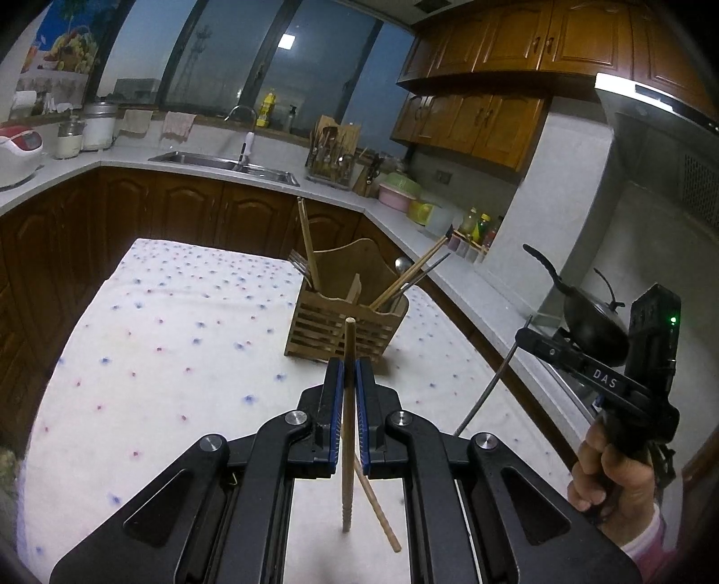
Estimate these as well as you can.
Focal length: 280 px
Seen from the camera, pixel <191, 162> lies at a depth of 52 inches.
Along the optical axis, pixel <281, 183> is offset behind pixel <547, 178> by 20 inches.
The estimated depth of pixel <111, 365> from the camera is 10 inches.
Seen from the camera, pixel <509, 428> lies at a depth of 16 inches.
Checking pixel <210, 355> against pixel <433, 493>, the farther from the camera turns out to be pixel <210, 355>.
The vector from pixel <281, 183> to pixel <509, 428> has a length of 52 inches.
